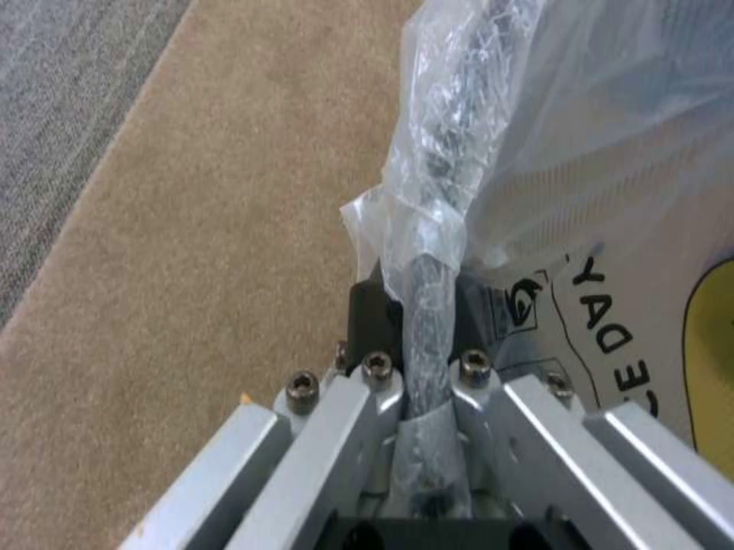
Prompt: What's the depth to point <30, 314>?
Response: 35.8 centimetres

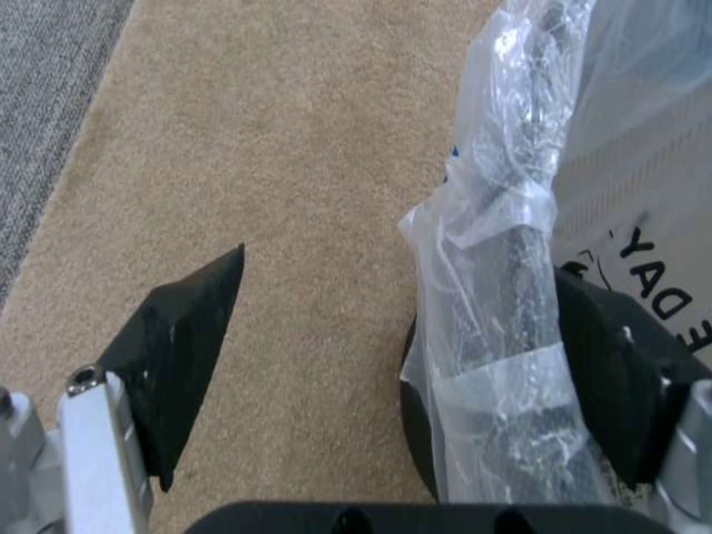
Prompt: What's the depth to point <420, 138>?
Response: 39.2 centimetres

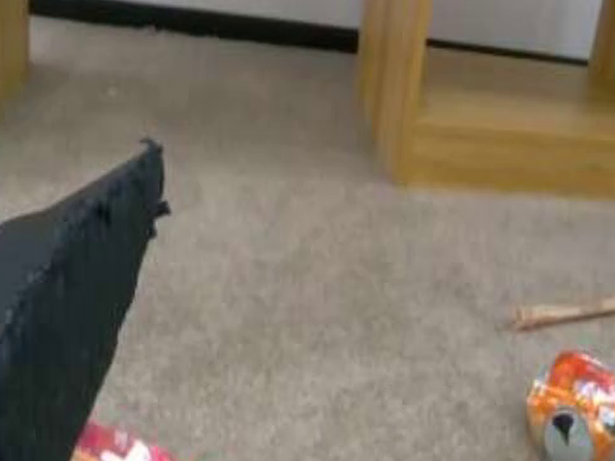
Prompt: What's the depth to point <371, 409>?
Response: 61.9 centimetres

